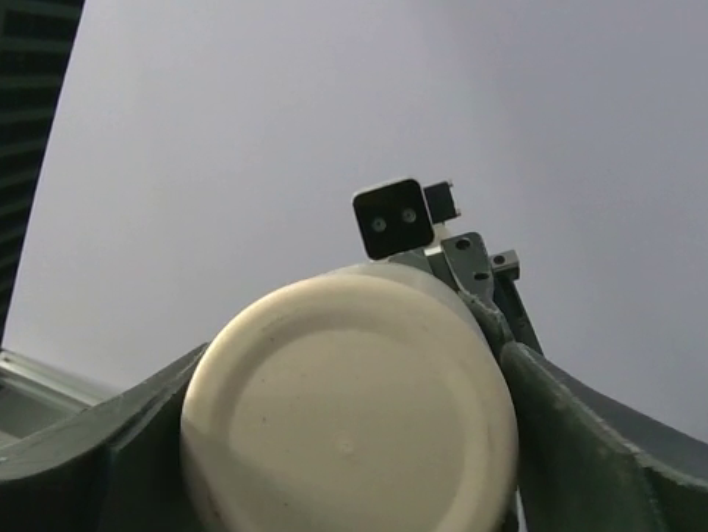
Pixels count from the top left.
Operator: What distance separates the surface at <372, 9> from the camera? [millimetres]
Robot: Looks like 585 millimetres.
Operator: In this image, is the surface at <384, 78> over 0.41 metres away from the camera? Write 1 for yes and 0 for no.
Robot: 1
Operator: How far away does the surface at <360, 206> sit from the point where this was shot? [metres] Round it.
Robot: Maybe 0.34 metres.
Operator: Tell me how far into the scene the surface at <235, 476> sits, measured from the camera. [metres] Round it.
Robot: That's 0.10 metres.
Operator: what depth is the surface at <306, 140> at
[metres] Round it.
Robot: The camera is 0.63 metres from the surface at <306, 140>.
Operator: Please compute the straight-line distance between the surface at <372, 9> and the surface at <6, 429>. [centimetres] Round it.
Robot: roughly 321 centimetres
